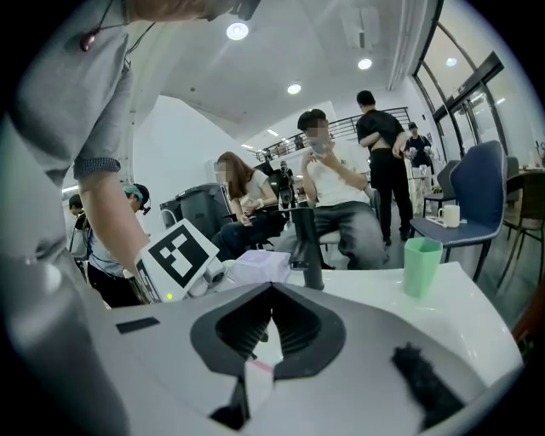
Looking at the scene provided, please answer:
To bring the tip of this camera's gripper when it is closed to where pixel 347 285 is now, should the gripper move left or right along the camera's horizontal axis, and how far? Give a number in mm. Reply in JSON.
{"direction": "right", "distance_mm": 162}

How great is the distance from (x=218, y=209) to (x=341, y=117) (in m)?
6.32

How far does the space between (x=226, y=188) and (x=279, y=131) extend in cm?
600.0

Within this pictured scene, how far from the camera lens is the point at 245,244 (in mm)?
897

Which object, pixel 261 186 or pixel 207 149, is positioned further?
pixel 207 149

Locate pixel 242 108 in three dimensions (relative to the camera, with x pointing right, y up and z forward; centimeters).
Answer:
(-152.0, 523.6, 484.4)

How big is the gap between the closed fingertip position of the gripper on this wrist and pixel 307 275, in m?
0.17

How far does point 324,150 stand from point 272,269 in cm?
66.0

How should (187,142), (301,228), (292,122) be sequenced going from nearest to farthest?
(301,228) < (187,142) < (292,122)

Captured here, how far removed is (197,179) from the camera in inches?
93.26

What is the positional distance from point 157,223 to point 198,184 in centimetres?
149.9

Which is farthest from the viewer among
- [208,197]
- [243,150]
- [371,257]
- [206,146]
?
[243,150]

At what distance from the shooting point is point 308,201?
923 mm

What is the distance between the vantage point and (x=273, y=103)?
4708 millimetres

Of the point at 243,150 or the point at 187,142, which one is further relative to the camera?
the point at 243,150

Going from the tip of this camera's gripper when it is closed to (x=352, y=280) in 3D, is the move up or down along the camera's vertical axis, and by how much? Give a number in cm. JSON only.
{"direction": "down", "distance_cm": 8.2}

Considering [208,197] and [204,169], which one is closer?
[208,197]

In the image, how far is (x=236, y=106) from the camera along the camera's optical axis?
15.107ft

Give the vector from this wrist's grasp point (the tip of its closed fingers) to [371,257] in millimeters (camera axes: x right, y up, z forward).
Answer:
(319, -70, 240)

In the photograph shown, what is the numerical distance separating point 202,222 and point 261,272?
1322 mm

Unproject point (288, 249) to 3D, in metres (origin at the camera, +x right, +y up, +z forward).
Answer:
(0.062, -0.135, 0.572)

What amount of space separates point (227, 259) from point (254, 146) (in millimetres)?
7171

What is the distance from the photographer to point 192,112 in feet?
7.32

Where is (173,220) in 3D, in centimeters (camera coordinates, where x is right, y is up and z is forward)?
(-145.0, -2.1, 156.1)

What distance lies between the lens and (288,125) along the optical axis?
18.505 ft

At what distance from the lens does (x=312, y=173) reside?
852 millimetres

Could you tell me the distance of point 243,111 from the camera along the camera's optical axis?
197.08 inches
